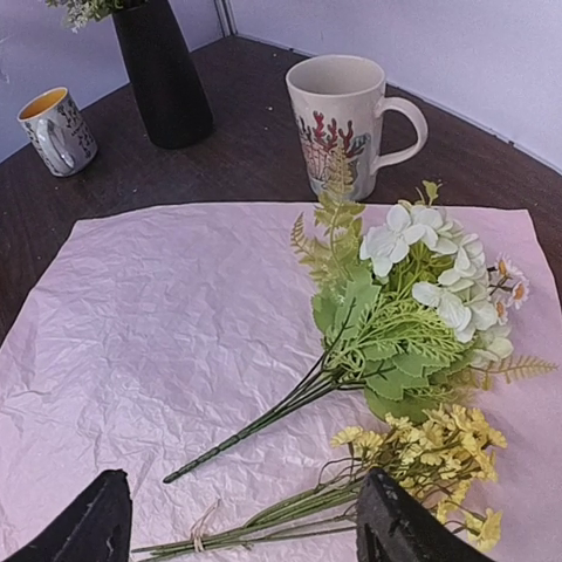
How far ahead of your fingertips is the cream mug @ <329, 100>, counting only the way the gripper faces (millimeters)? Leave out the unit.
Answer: 278
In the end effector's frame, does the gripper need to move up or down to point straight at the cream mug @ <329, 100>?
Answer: up
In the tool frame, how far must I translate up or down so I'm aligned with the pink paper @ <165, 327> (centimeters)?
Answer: down: 10
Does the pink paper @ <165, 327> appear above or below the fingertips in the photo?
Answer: above
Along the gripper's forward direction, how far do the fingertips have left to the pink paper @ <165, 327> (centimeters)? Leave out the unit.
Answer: 25
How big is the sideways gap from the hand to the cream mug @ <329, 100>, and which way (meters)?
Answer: right: 0.08
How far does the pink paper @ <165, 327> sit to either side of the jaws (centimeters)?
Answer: left: 7
